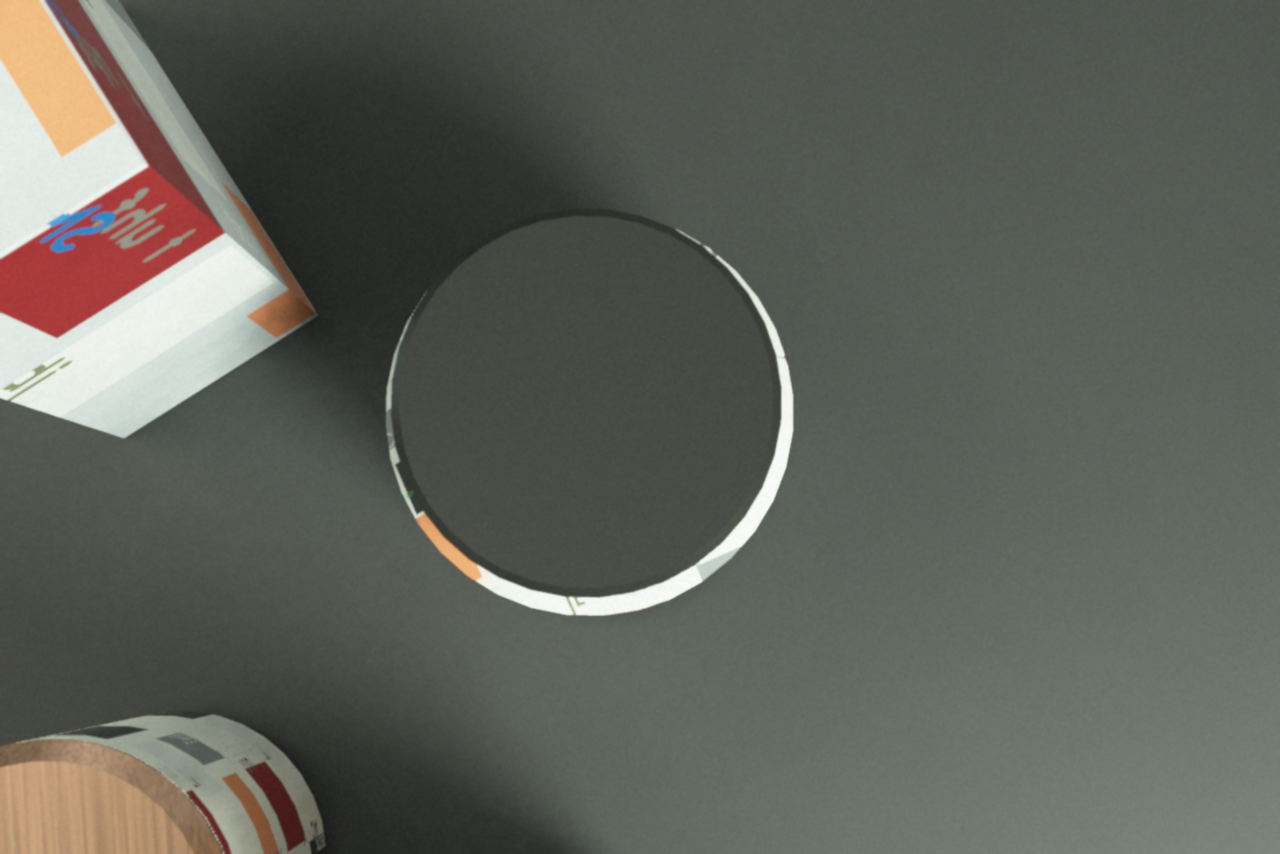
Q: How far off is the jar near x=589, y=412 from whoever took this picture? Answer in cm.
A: approx. 38.7 cm
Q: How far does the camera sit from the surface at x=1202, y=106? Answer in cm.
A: approx. 48.9 cm
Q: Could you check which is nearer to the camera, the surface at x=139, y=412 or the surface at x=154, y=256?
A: the surface at x=154, y=256
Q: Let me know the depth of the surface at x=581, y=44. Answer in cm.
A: approx. 49.1 cm
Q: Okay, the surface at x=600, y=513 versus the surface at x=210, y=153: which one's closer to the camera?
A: the surface at x=600, y=513
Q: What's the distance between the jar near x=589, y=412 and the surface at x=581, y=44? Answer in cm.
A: approx. 14.3 cm
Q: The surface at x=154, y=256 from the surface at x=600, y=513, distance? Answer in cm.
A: approx. 10.3 cm
